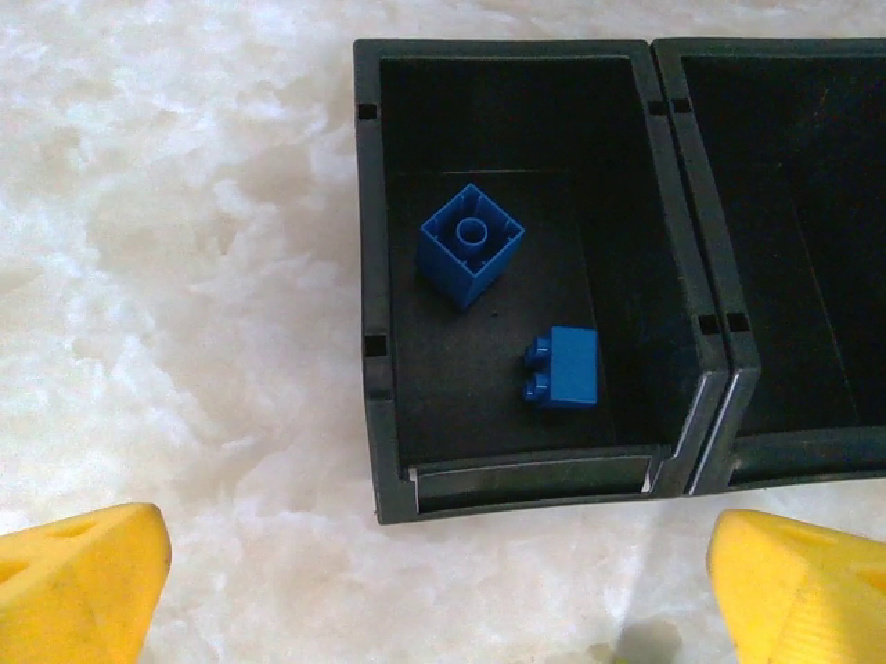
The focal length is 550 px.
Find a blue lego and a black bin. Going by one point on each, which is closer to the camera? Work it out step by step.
Blue lego: pixel (468, 241), depth ≈ 23.8 cm
Black bin: pixel (780, 121), depth ≈ 26.2 cm
Comparison: 23.8 < 26.2
Answer: blue lego
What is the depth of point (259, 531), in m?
0.227
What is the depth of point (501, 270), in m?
0.254
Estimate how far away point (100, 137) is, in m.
0.277
